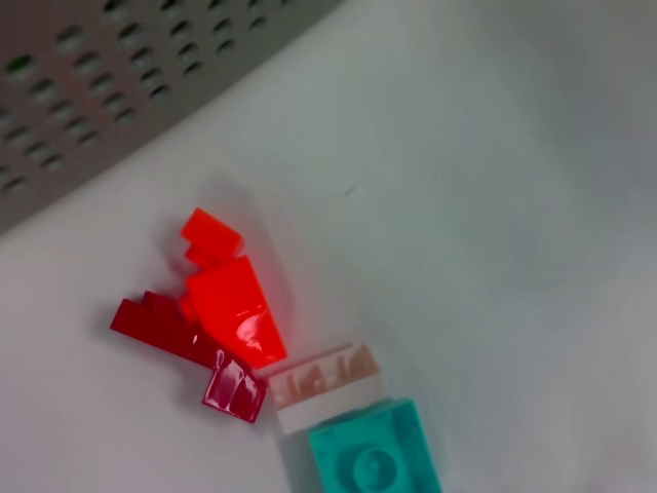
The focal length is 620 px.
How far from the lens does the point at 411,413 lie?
18.1 cm

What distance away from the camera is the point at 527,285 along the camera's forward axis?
0.647 feet

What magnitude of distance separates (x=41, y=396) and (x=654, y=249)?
0.19 metres

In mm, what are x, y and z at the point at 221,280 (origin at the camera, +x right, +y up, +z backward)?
(-28, -8, -176)

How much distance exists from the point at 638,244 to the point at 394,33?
10.3 centimetres

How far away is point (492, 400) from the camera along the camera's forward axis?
192 millimetres

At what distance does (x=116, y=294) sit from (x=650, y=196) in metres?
0.17

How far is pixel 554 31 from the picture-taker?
0.21m

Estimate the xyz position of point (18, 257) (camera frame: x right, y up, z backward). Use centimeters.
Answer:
(-8.9, -0.2, -18.6)

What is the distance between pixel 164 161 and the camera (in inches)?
7.59

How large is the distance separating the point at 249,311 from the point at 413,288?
52 mm

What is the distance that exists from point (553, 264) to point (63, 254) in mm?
150

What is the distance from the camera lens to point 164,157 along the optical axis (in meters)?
0.19

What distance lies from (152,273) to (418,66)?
0.349 ft

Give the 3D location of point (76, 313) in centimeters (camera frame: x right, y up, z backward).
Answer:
(-7.2, -1.9, -18.6)

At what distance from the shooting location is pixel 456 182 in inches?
7.84

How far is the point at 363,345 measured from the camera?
189 millimetres

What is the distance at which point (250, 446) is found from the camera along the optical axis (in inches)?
7.30
